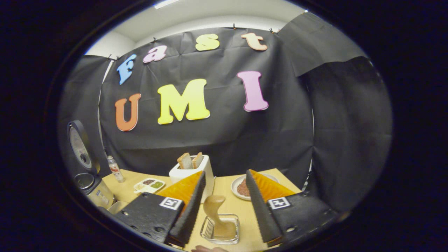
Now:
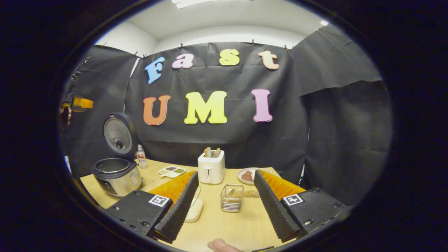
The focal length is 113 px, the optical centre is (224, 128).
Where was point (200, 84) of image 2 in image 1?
[174, 75]
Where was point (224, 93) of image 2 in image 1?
[204, 81]
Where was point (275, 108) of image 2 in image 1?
[270, 93]
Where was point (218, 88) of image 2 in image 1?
[196, 76]
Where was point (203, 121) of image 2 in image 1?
[180, 118]
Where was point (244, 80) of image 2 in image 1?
[227, 63]
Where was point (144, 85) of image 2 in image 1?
[116, 87]
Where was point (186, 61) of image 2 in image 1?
[158, 53]
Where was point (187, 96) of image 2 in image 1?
[159, 90]
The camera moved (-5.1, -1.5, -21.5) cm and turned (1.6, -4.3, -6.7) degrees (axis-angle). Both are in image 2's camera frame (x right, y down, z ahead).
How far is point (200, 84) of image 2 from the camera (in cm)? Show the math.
Same point in image 1: (174, 75)
Lens distortion: too large to triangulate
Estimated depth ≈ 93.8 cm
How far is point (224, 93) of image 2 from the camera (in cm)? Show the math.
Same point in image 1: (204, 81)
Lens distortion: too large to triangulate
Estimated depth ≈ 93.5 cm
